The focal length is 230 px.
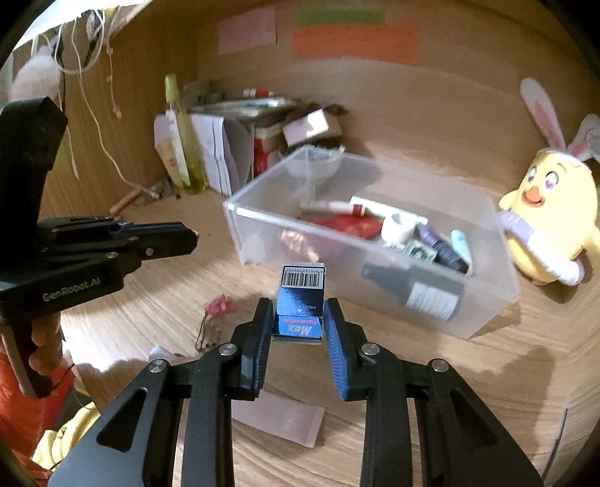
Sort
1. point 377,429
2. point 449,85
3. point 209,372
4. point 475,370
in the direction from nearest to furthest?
point 377,429 < point 209,372 < point 475,370 < point 449,85

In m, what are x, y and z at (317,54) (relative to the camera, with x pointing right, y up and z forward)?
(0.036, 0.320, 0.281)

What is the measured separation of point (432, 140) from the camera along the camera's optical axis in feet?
0.94

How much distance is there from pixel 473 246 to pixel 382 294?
6.45 inches

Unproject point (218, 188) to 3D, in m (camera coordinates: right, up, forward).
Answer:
(-0.130, 0.103, 0.366)

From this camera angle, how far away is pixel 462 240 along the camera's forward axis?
0.23 m

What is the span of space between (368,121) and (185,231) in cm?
32.7

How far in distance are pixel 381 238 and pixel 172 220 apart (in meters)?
0.30

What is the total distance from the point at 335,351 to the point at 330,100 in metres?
0.38

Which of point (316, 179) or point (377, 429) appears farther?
point (316, 179)

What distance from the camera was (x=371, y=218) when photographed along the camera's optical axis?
0.28m

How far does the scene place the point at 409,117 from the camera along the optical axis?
11.16 inches

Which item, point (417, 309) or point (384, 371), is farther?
point (417, 309)

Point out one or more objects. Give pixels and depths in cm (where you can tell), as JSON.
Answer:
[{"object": "clear plastic bin", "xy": [483, 296]}, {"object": "yellow plush chick", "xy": [551, 220]}, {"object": "dark bottle", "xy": [419, 290], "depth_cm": 15.6}, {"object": "small blue box", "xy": [300, 300], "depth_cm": 12.8}]

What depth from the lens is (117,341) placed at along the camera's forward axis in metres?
0.17

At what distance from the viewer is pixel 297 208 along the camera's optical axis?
0.30 m

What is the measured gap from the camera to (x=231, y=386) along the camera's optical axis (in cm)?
6.3

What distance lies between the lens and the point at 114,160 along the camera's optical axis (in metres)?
0.32
